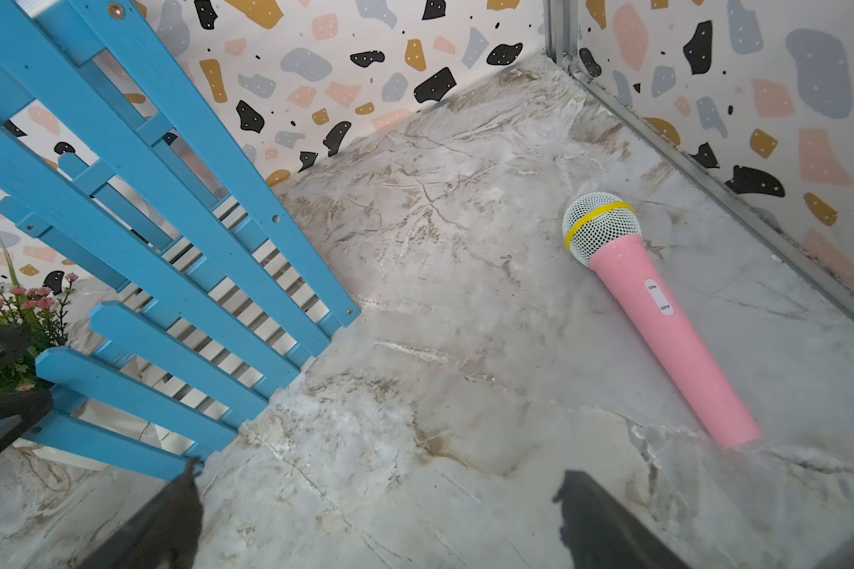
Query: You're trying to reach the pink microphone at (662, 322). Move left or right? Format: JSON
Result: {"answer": "right"}
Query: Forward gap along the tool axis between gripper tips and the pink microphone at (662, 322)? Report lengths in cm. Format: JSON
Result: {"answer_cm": 15.0}
